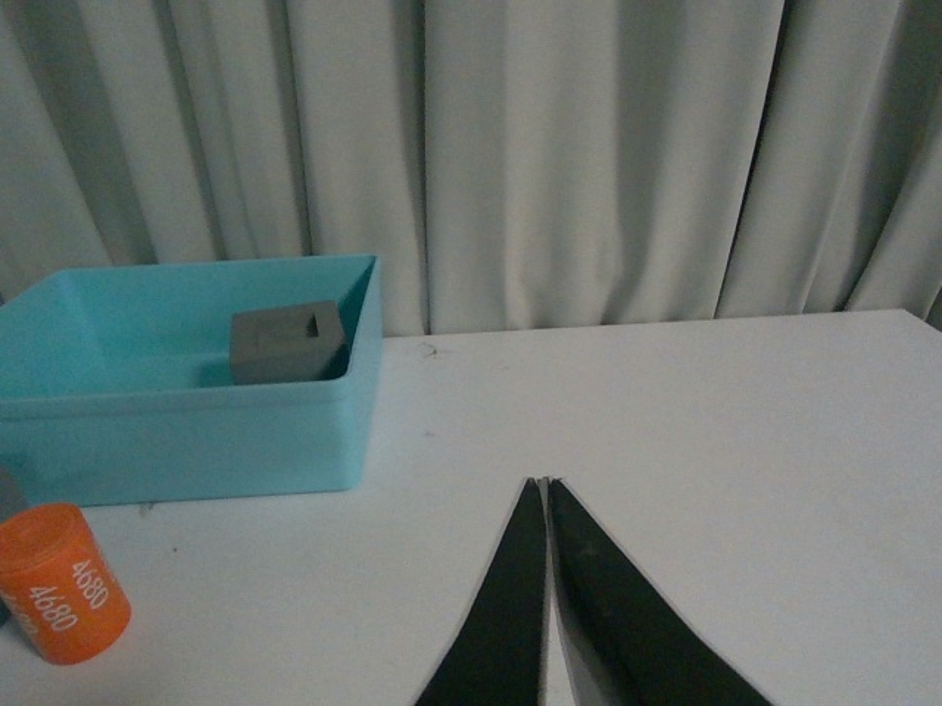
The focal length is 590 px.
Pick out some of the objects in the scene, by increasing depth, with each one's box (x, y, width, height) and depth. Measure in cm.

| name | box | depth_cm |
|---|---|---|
| orange cylinder | [0, 503, 131, 162] | 29.7 |
| dark gray block | [230, 302, 116, 82] | 46.4 |
| gray curtain | [0, 0, 942, 335] | 53.5 |

